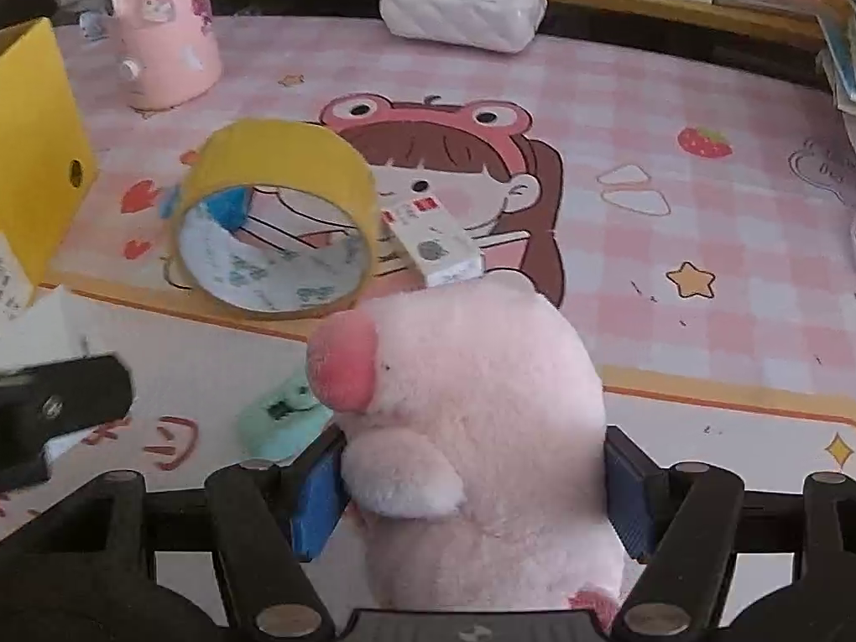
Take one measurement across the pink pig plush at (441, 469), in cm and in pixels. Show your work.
True span ≈ 5.0 cm
Endpoints: (346, 488), (604, 438)
Apparent span = sqrt((604 - 346)^2 + (488 - 438)^2) = 263 px
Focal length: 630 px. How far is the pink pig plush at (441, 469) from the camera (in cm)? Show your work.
Depth = focal length * true span / apparent span = 630 * 5.0 / 263 = 12.0 cm
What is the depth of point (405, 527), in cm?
11.2
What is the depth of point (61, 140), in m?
0.32
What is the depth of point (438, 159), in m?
0.37
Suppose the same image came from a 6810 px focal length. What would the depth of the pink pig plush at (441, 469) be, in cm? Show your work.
Depth = focal length * true span / apparent span = 6810 * 5.0 / 263 = 129.5 cm
